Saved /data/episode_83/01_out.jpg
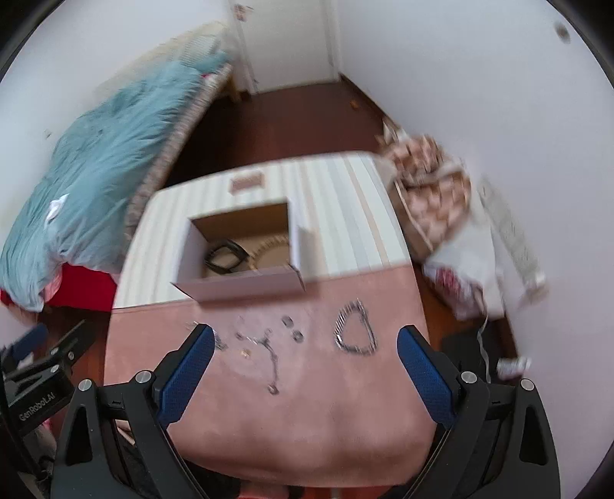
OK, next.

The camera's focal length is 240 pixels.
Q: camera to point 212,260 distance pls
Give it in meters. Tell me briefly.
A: Point 212,260 sits about 0.386 metres away.
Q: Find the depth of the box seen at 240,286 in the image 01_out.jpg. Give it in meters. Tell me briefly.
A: Maybe 0.315 metres.
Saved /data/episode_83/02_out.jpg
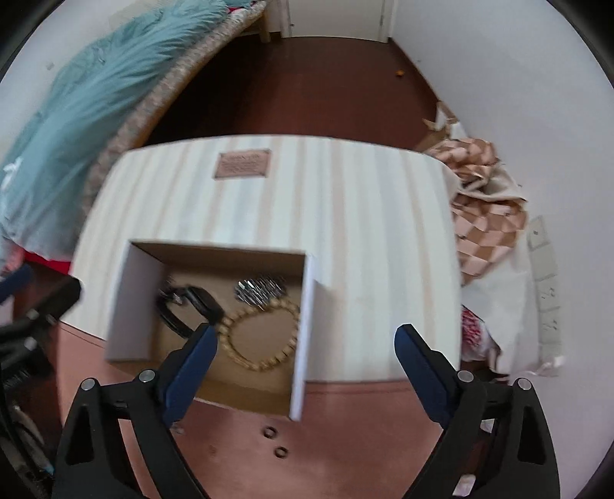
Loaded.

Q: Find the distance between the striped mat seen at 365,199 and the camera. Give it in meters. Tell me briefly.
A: It's 0.264 metres away.
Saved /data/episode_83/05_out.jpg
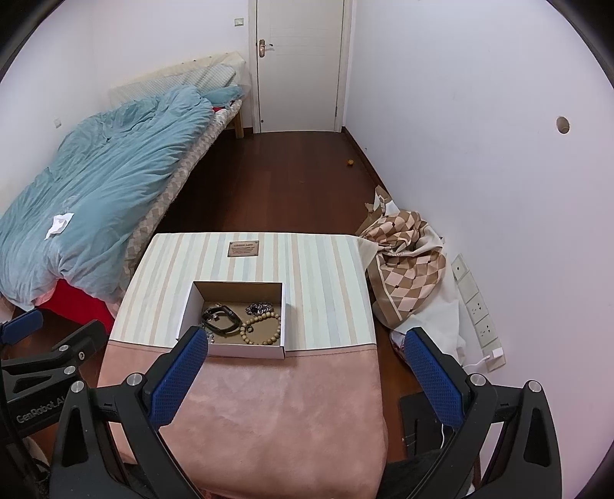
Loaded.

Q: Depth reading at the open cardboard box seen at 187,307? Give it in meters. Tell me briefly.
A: The depth is 0.377 metres.
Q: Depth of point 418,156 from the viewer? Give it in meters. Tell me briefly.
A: About 0.977 metres.
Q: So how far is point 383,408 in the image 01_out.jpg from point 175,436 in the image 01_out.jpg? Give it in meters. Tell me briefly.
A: Best guess: 0.303 metres.
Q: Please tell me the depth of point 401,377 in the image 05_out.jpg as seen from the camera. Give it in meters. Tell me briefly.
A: 0.761 metres, roughly.
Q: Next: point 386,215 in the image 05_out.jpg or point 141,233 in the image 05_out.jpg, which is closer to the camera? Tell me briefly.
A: I'd say point 141,233 in the image 05_out.jpg.
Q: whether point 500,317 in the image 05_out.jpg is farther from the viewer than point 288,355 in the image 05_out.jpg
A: yes
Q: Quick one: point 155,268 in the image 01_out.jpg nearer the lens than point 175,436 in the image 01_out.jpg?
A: no
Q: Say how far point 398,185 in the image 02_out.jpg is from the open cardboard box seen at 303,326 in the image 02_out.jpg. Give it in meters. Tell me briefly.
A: roughly 0.215 metres
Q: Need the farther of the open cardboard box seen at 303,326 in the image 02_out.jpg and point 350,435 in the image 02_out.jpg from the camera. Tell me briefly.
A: Point 350,435 in the image 02_out.jpg is the more distant one.
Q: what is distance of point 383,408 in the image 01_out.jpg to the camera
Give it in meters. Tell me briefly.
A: Somewhere near 0.245 metres.
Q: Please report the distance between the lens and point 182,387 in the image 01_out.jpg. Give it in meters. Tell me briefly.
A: Point 182,387 in the image 01_out.jpg sits about 0.071 metres away.
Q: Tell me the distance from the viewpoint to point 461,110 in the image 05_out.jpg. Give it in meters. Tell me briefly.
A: About 0.597 metres from the camera.
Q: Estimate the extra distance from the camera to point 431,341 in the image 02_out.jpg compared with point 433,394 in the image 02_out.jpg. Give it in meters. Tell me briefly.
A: Point 431,341 in the image 02_out.jpg is 0.142 metres farther back.
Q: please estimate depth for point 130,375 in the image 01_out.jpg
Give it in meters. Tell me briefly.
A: Maybe 0.294 metres.
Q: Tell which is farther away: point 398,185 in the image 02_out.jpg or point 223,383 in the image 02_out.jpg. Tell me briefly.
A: I'd go with point 398,185 in the image 02_out.jpg.
